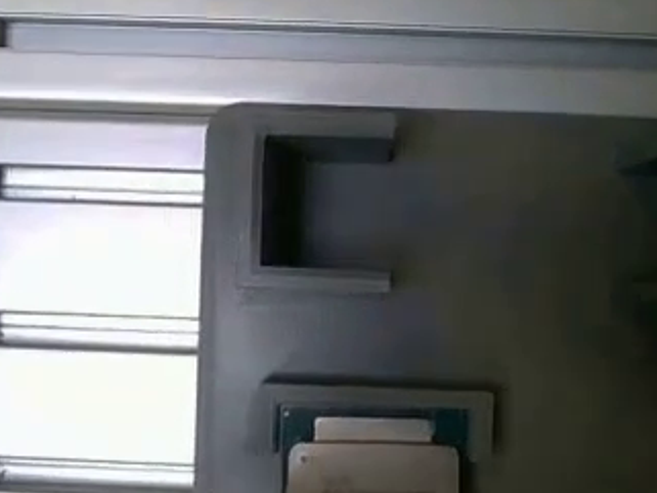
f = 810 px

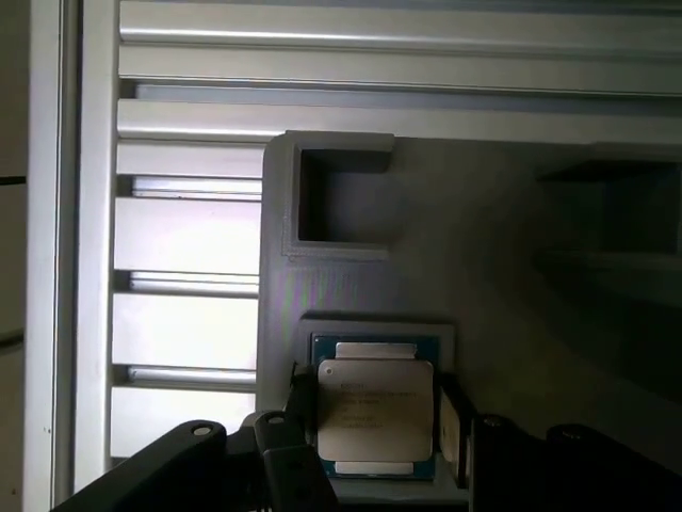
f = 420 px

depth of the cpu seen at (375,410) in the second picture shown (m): 0.154
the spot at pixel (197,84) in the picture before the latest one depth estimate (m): 0.218
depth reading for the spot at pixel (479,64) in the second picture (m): 0.169
